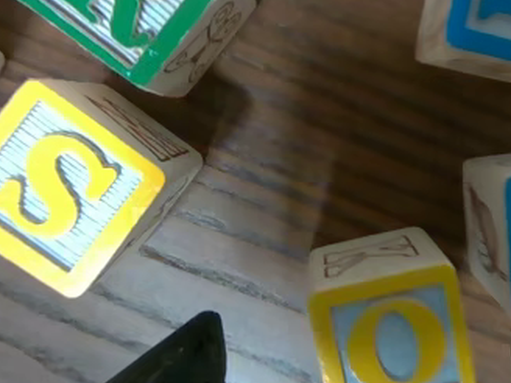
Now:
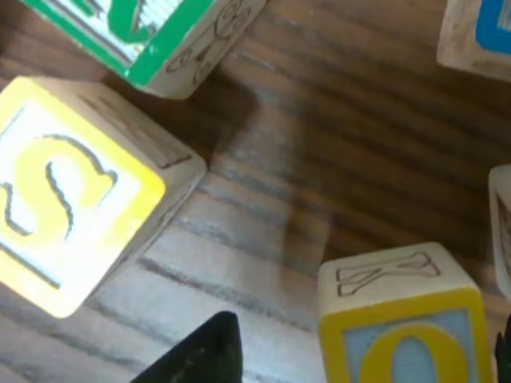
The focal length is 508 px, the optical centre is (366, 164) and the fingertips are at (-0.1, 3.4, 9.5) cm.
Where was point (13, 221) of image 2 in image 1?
[26, 211]
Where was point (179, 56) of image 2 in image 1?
[176, 58]
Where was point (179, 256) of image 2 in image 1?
[179, 244]
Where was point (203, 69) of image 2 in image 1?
[198, 69]
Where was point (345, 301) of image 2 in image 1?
[331, 281]
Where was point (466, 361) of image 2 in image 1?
[444, 332]
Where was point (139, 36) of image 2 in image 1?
[139, 40]
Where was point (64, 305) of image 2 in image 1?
[73, 289]
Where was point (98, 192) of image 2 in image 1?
[104, 183]
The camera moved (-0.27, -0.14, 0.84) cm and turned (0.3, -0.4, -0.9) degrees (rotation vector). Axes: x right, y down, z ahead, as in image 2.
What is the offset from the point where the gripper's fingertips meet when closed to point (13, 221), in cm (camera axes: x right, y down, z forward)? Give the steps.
Same point in image 1: (26, 211)
Lens distortion: small
With the camera's turn undone = (26, 211) rotated by (-0.3, 0.4, 0.9) degrees = (30, 208)
Parallax in x = 30 - 13 = 17 px
Pixels from centre = 30 - 366 = -336 px
Depth = (focal length * move right - pixels from centre * move ahead) / parallax = (508 * (-0.27) - (-336) * 0.84) / 17 = (-137.16 - (-282.24)) / 17 = 145.08 / 17 = 8.5 cm
Right of the camera = (x - centre x) * depth / focal length = (13 - 366) * 8.5 / 508 = -5.9 cm
Down from the camera = (y - centre y) * depth / focal length = (221 - 164) * 8.5 / 508 = 1.0 cm
From the fingertips = (right, down, depth) - fingertips = (-5.9, 1.0, 8.5) - (-0.1, 3.4, 9.5) = (-5.8, -2.4, -1.0) cm
Would closing now pinch that exact spot? no
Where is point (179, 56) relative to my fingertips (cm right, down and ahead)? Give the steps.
Same point in image 1: (176, 58)
Lens distortion: small
With the camera's turn undone = (176, 58) rotated by (-0.3, 0.4, 0.9) degrees = (182, 58)
Parallax in x = 182 - 179 = 3 px, too small to triangulate
Depth by eye ~ 8.5 cm
Right of the camera = (x - centre x) * depth / focal length = (179 - 366) * 8.5 / 508 = -3.1 cm
Down from the camera = (y - centre y) * depth / focal length = (56 - 164) * 8.5 / 508 = -1.8 cm
From the fingertips = (right, down, depth) - fingertips = (-3.1, -1.8, 8.5) - (-0.1, 3.4, 9.5) = (-3.0, -5.2, -1.0) cm
Would closing now pinch that exact spot? no
